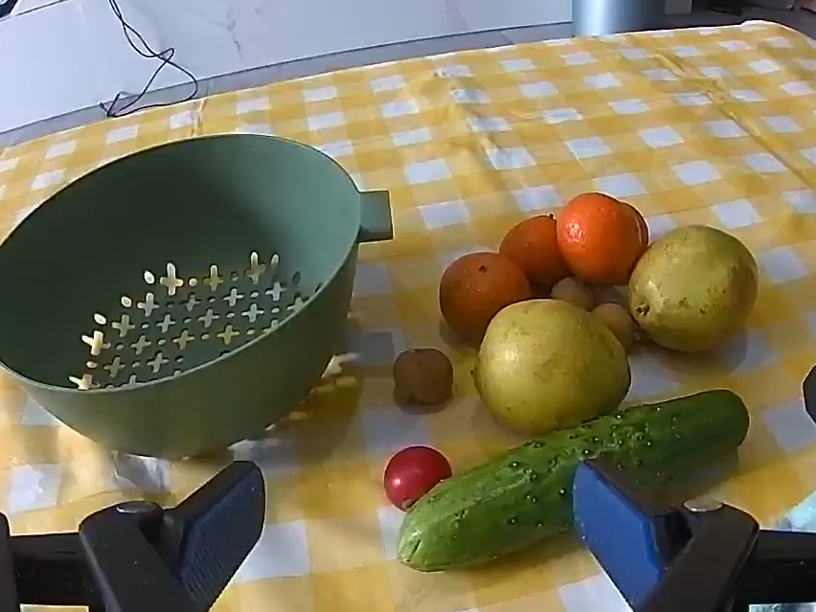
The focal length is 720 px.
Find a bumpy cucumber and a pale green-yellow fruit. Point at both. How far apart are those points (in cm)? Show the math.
Bumpy cucumber: pixel (487, 512), depth ~ 25.4 cm
Pale green-yellow fruit: pixel (550, 366), depth ~ 28.4 cm
Difference in the image plane ~ 5.8 cm
Depth difference = 28.4 - 25.4 = 3.0 cm
Total distance = sqrt(difference in the image plane**2 + depth difference**2) = sqrt(5.8**2 + 3.0**2) = 6.5 cm
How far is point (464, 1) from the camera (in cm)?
177.4
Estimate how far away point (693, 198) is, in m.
0.460
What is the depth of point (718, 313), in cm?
31.9
